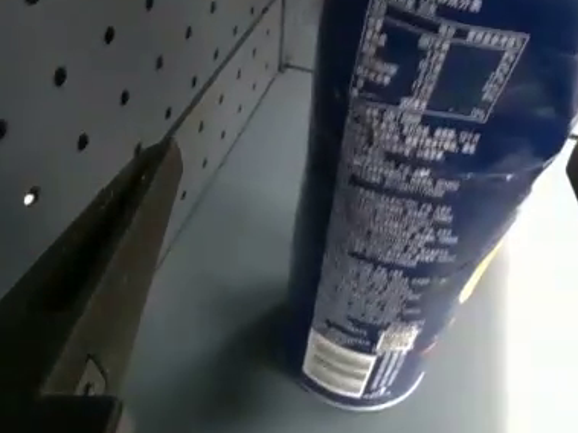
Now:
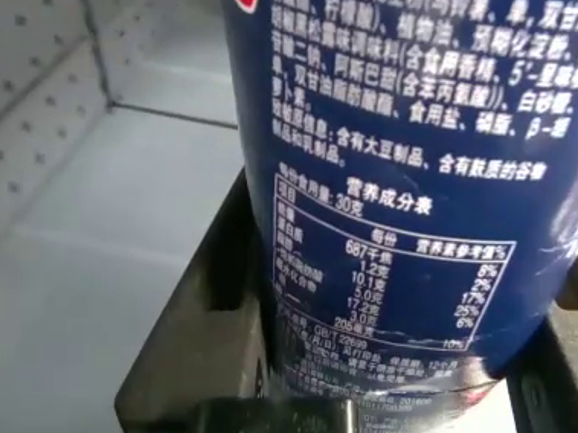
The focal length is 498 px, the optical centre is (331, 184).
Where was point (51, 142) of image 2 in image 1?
[233, 116]
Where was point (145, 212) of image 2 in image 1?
hidden
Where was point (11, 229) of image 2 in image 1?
[201, 202]
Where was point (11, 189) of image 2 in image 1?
[204, 162]
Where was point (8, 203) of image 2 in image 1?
[201, 176]
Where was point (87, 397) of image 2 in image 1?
hidden
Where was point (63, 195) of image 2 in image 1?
[243, 171]
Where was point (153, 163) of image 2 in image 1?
hidden
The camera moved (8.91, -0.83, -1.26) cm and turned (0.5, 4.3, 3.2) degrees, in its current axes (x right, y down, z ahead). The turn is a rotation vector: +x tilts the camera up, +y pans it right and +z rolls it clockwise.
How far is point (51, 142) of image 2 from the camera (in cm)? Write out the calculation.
Same point in image 1: (233, 116)
Lens distortion: small
Corrected for the turn = (233, 116) rotated by (-0.5, -4.3, -3.2) degrees = (190, 126)
Parallax in x = 190 - 51 = 139 px
Pixels from centre = 190 - 331 = -141 px
Depth = (focal length × move right - pixels from centre × move ahead) / parallax = (498 × 8.91 - (-141) × (-1.26)) / 139 = (4437.18 - 177.66) / 139 = 4259.52 / 139 = 30.6 cm
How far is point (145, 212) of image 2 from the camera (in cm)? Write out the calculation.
Same point in image 1: hidden, so can't triangulate
Estimated depth ≈ 30.5 cm
